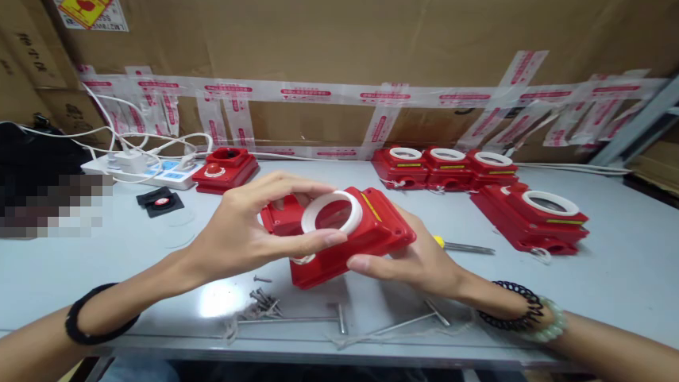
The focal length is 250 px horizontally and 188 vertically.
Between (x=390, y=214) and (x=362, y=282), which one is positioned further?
(x=362, y=282)

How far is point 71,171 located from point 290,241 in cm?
52.3

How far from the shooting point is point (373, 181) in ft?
1.61

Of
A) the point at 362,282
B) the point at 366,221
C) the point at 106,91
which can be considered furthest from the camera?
the point at 106,91

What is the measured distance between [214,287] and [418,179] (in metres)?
0.37

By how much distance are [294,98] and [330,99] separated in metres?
0.06

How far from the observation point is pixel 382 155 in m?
0.49

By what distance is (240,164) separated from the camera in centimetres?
41.2

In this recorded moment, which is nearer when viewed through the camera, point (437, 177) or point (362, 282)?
point (362, 282)

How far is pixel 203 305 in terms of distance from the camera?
10.00 inches

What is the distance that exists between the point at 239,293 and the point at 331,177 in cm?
29.3

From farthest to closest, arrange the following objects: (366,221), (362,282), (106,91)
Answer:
(106,91), (362,282), (366,221)

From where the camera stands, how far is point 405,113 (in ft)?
1.46

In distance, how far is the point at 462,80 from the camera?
1.329ft

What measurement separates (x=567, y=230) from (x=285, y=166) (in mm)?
425

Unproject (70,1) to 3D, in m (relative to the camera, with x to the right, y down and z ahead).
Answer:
(-0.384, -0.356, 0.254)

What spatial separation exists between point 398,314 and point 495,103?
442mm

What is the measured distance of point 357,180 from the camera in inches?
19.26

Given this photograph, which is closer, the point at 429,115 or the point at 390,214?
the point at 390,214

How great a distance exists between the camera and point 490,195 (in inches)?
16.74

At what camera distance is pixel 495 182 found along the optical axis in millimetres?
473

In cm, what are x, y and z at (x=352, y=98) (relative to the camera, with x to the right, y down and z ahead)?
(2.3, -20.5, 40.3)

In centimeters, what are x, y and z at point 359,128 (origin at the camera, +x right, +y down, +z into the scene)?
(3.8, -15.8, 47.1)
